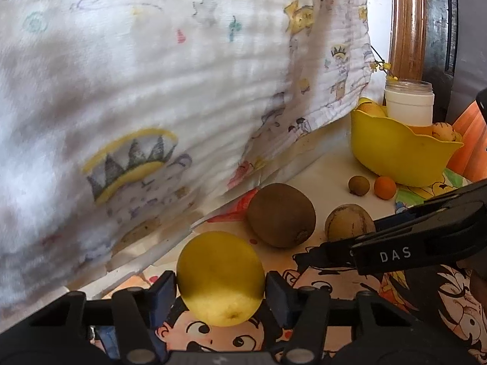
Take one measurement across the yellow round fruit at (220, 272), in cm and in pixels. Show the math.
True size ≈ 5.3 cm
Edges: (220, 231), (220, 326)
Apparent size = 326 − 231 = 95 px
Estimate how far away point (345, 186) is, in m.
0.34
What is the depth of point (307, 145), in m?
0.37
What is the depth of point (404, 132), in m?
0.29
